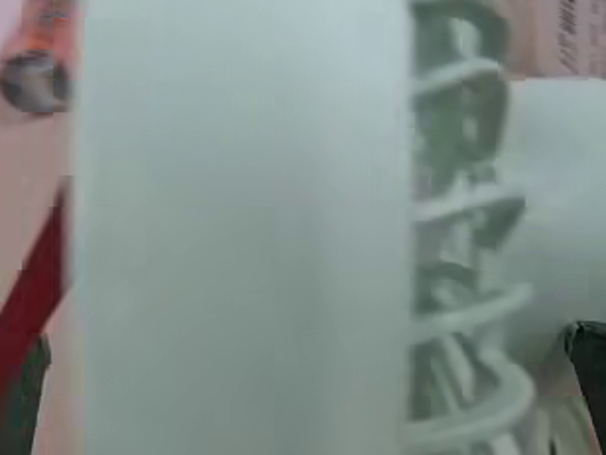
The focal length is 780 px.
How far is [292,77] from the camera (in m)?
0.06

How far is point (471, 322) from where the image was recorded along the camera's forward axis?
71 mm

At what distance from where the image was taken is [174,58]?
0.06 metres

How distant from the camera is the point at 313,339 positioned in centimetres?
5.8

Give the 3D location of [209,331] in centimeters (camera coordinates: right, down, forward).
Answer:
(-0.7, 0.8, 5.7)

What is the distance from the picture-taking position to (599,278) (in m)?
0.10

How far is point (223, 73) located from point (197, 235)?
0.041 feet

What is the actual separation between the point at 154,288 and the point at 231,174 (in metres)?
0.01

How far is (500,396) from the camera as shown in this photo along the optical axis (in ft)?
0.24

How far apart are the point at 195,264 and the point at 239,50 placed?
17mm

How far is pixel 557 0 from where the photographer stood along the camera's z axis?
0.38 metres

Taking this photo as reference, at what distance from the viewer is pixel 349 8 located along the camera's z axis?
0.202 feet

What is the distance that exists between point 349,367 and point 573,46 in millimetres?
362

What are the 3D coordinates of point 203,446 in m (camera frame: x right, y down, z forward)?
(-0.008, 0.016, 0.056)

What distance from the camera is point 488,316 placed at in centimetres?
7.3

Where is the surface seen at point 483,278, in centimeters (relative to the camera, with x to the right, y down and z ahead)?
(1.7, 0.5, 7.4)
